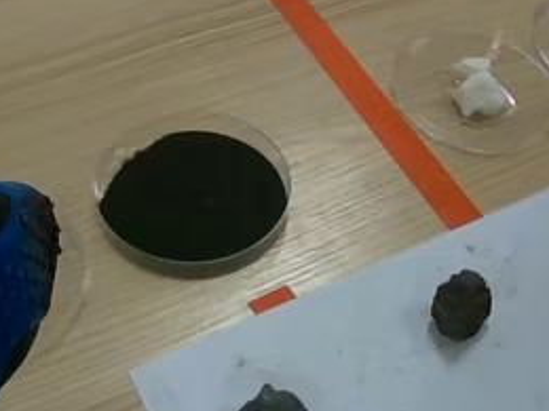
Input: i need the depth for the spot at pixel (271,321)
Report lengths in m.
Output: 0.347 m.
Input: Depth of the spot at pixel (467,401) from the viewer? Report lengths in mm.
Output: 329 mm.
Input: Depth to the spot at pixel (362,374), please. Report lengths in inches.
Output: 13.1 in.
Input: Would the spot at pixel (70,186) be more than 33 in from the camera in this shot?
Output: No.
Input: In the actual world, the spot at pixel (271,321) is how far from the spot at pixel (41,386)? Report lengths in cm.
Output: 9.4 cm.
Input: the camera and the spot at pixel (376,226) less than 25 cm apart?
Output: No.
